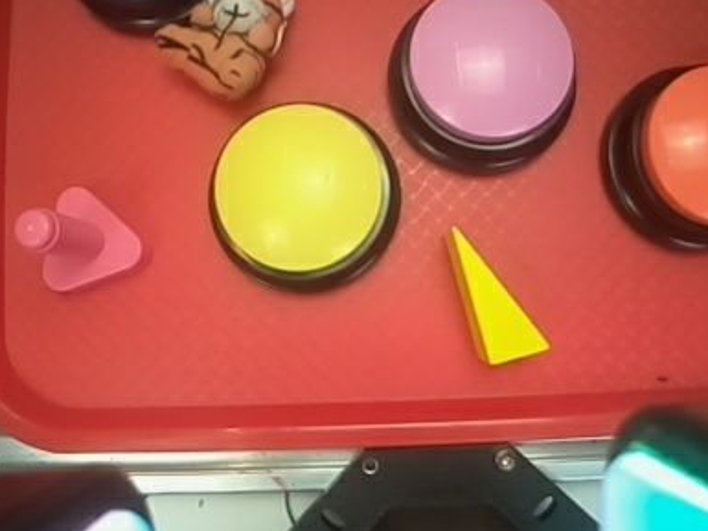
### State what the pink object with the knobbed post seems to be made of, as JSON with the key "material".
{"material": "plastic"}

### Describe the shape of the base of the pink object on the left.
A rounded triangle

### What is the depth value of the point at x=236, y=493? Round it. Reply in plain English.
That's 28 centimeters.

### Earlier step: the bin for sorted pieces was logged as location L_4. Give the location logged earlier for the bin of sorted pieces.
L_4

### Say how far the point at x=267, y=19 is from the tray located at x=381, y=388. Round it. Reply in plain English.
18 centimeters or so.

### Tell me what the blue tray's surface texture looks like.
The tray is red rather than blue, and its surface has a fine crisscross pattern.

